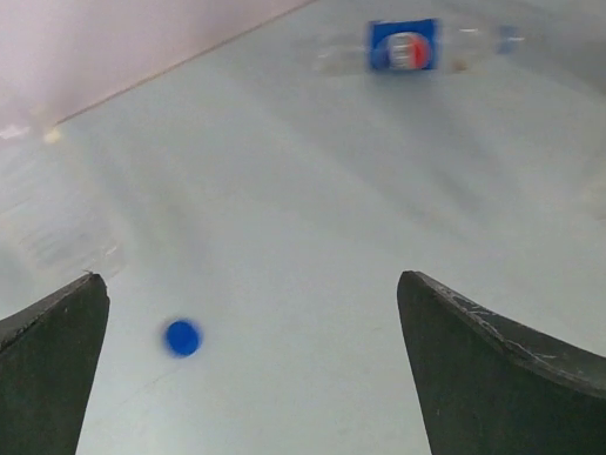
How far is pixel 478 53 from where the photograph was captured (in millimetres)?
622

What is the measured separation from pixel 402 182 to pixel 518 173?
0.11m

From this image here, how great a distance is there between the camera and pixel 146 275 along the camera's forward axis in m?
0.48

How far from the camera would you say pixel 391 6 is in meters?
0.72

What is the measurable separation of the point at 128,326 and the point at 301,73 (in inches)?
15.09

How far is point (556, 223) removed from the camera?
47.4 cm

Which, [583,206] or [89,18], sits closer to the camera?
[583,206]

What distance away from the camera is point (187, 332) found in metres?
0.43

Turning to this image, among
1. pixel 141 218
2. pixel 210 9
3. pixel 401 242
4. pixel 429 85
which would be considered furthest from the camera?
pixel 210 9

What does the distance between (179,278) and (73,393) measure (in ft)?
1.18

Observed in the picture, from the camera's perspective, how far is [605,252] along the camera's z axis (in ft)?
1.49

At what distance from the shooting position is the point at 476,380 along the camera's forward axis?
0.10 meters

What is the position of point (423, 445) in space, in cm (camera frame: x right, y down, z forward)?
(8.4, 15.5, 36.9)

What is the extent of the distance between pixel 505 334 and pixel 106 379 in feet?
1.29

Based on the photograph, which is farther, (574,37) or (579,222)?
(574,37)

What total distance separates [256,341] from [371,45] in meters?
0.36

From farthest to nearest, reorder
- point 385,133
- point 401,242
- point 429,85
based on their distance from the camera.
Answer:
point 429,85
point 385,133
point 401,242

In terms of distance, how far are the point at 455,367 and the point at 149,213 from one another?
462 millimetres

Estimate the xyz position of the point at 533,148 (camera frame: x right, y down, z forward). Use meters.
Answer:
(0.231, -0.080, 0.530)

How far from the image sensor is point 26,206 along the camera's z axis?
0.37 m

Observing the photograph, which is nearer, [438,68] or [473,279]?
[473,279]

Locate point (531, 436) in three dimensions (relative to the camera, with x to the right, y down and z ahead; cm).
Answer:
(3.4, 3.1, 7.9)

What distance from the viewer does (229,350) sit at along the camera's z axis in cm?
42.3
